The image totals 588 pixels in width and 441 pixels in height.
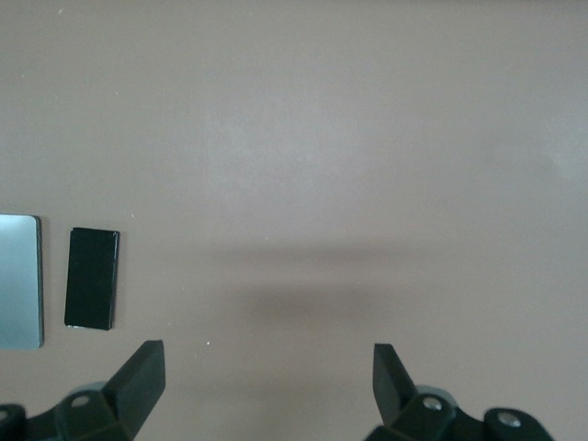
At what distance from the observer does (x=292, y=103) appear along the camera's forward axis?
537 mm

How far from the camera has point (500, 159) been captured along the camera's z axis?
1.801 feet

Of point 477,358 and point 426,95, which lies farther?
point 477,358

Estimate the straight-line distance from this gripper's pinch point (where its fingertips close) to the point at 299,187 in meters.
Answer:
0.40

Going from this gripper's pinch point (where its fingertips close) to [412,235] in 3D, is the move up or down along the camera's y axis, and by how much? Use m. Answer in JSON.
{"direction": "up", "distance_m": 0.038}

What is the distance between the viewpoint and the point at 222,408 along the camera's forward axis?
57.6 cm

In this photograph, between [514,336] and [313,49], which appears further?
[514,336]

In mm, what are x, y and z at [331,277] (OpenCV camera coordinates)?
(55, 88, 562)

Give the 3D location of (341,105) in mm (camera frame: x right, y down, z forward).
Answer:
(68, -177, 538)

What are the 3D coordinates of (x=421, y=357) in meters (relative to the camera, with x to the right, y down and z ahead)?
(0.203, 0.221, 0.574)

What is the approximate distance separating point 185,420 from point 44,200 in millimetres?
414

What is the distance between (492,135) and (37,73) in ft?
2.29

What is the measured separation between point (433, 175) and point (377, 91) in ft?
0.51

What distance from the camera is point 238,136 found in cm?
54.0

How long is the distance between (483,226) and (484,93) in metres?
0.20

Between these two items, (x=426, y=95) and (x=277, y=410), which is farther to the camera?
(x=277, y=410)

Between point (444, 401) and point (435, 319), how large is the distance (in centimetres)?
50.9

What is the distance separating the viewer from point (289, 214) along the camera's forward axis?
0.55 meters

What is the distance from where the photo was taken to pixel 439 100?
54.0 cm

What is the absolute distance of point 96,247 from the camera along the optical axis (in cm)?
54.4

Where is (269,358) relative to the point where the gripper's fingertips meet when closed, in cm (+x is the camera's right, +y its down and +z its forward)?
(-3.2, 16.1, 40.7)

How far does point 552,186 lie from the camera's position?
55.4 centimetres

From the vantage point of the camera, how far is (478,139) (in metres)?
0.55

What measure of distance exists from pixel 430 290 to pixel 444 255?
6.0 centimetres

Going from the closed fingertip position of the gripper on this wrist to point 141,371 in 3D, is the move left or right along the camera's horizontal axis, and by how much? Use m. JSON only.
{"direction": "left", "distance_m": 0.045}
